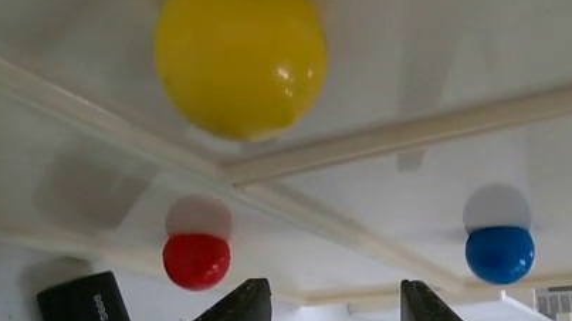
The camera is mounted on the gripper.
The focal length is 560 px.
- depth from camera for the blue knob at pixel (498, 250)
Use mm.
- 151 mm
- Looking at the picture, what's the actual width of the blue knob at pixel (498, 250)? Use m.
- 0.019 m
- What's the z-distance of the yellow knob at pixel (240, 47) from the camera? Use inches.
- 2.3 in
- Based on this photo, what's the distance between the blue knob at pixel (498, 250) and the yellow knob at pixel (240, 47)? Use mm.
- 110 mm
